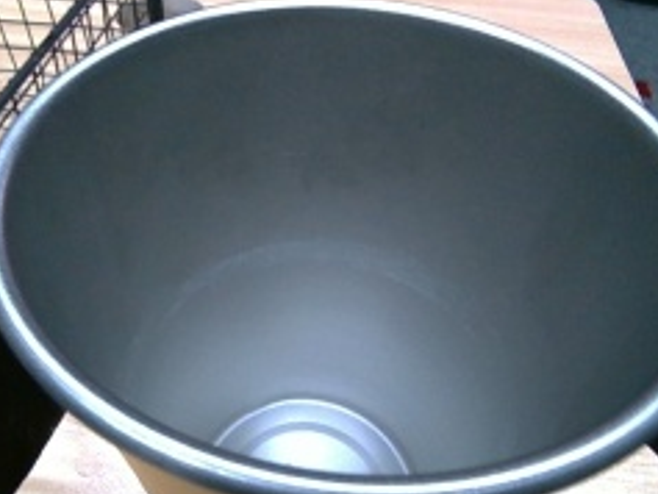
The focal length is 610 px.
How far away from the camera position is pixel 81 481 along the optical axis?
153 millimetres

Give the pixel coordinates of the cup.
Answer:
[351,256]

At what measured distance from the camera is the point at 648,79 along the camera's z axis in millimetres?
1572

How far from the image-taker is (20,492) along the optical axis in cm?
15.0

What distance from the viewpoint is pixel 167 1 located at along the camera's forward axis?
1.105ft

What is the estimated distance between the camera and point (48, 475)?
0.153 m

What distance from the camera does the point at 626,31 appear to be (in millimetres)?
1748
